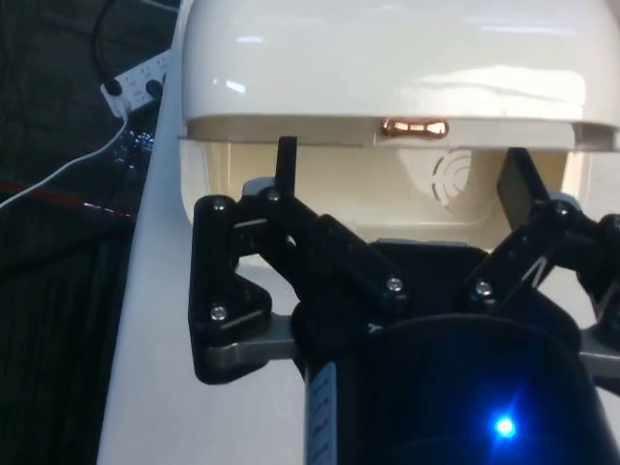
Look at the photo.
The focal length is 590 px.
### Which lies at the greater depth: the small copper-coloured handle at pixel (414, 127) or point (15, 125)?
Point (15, 125)

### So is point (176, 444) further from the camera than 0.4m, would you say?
Yes

